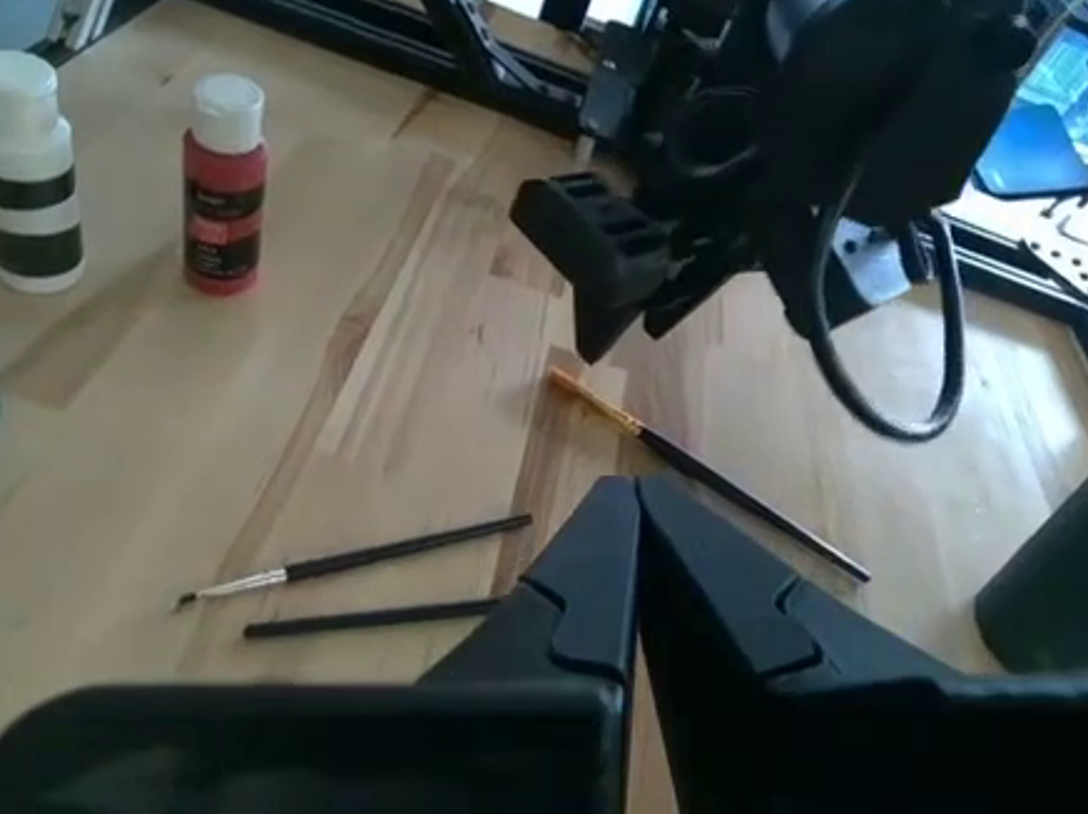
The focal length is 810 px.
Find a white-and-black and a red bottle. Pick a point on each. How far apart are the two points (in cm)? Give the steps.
White-and-black: pixel (21, 168), depth ≈ 30.4 cm
Red bottle: pixel (222, 180), depth ≈ 33.7 cm
Offset in the image plane ≈ 6.3 cm
Depth offset = 33.7 - 30.4 = 3.3 cm
Straight-line distance = √(offset in the image plane² + depth offset²) = √(6.3² + 3.3²) = 7.1 cm
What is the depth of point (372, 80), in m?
0.56
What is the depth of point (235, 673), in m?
0.27
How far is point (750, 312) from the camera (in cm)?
51.2
